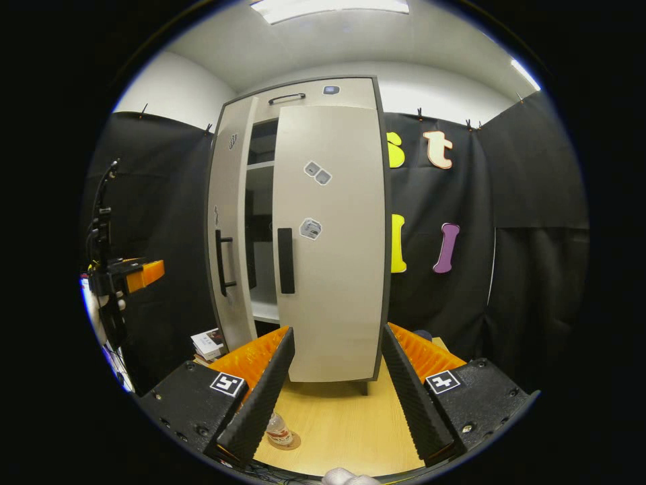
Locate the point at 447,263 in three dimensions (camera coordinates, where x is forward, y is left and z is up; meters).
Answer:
(0.908, -0.648, -0.108)

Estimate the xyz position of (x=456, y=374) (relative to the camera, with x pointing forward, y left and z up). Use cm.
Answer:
(5.6, -6.2, -6.8)

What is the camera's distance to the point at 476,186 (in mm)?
848

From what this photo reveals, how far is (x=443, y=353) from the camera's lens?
85 mm

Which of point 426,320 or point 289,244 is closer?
point 289,244

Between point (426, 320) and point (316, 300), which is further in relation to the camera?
point (426, 320)

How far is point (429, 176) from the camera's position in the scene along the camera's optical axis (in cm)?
90.2

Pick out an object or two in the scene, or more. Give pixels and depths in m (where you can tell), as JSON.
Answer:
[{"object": "small clear bottle", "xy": [278, 426]}, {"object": "tall beige cabinet", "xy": [332, 223], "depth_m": 0.429}]

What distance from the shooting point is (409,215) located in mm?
930

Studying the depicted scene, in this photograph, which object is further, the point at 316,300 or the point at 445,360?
the point at 316,300

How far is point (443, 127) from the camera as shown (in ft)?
2.804

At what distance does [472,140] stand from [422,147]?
0.437 m

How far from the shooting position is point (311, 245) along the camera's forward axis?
433 mm

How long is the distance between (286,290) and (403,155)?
37.47 inches

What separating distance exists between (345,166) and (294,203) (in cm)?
14.7

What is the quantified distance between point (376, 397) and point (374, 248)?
1.807 feet

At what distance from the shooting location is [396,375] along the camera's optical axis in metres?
0.090

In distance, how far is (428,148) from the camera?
889mm
